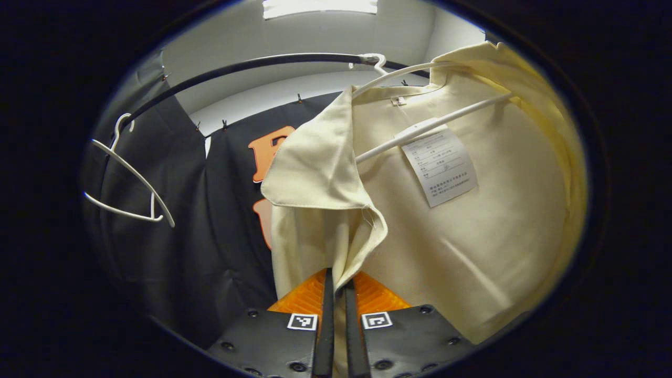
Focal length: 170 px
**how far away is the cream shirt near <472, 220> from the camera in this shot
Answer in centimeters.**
I'd estimate 11cm.

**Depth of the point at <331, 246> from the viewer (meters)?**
I'd estimate 0.14m.

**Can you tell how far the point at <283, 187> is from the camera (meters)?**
That's 0.12m.

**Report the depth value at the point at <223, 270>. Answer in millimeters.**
It's 561mm away.

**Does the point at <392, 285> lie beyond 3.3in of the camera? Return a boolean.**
true

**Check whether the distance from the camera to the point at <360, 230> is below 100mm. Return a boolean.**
false

